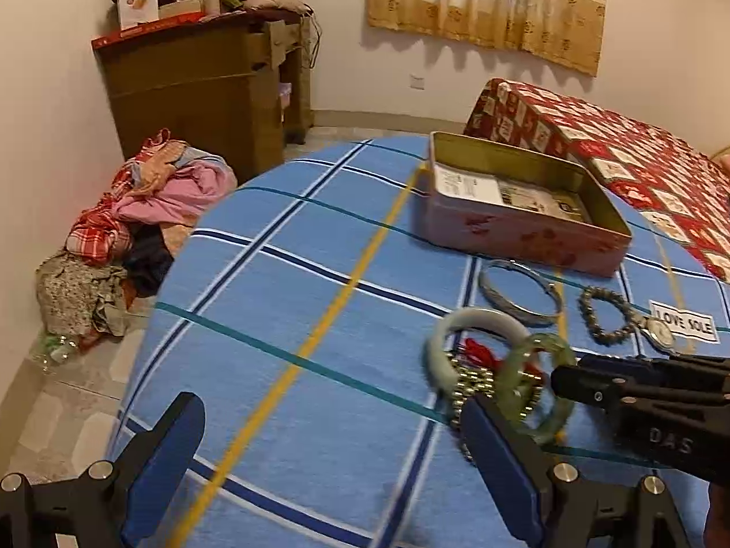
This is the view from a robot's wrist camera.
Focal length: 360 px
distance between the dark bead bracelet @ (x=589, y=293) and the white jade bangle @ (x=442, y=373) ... 0.165 meters
